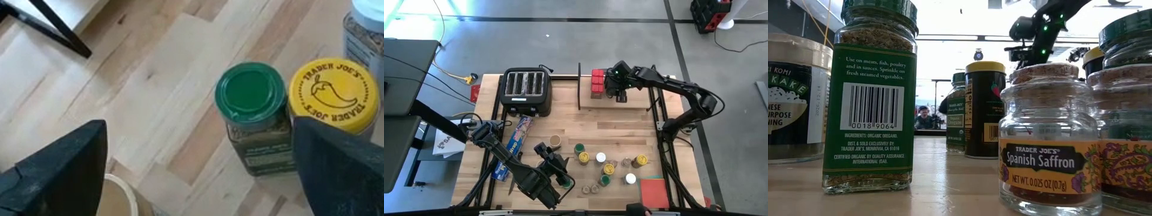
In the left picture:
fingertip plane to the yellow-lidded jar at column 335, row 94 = 4.1 inches
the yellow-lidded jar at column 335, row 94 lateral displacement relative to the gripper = Right 3.6 inches
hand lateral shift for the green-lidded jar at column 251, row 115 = Right 1.8 inches
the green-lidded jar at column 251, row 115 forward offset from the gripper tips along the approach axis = 4.4 inches
